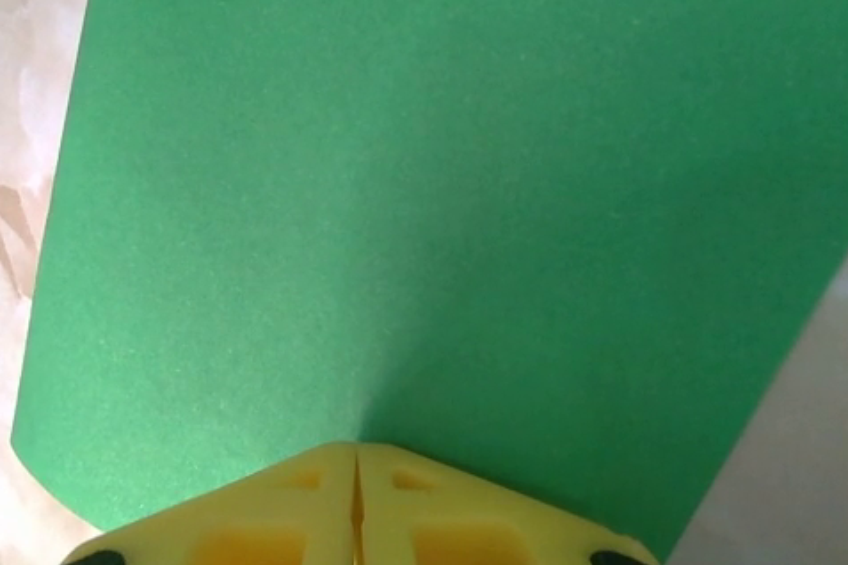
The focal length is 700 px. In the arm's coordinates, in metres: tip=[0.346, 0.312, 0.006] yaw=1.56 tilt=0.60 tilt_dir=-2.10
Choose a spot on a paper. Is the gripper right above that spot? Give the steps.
Paper: pixel (502, 135)
Where the gripper would land: (366, 476)
Error right in the picture: about 0.019 m
Error up in the picture: about 0.046 m
Picture right, in the arm's axes = (cos(yaw), sin(yaw)) = (cos(1.56), sin(1.56)) = (0.011, 1.000)
Picture up, in the arm's axes = (-sin(yaw), cos(yaw)) = (-1.000, 0.011)
Move = error right * picture right + error up * picture up = 0.019 * (0.011, 1.000) + 0.046 * (-1.000, 0.011) = (-0.046, 0.020) m
New position = tip + move = (0.346, 0.312) + (-0.046, 0.020) = (0.300, 0.332) m
Distance to move = sqrt((-0.046)^2 + 0.020^2) = 0.050 m
Lined up (within 0.02 m)? 0.050 >= 0.02, so no
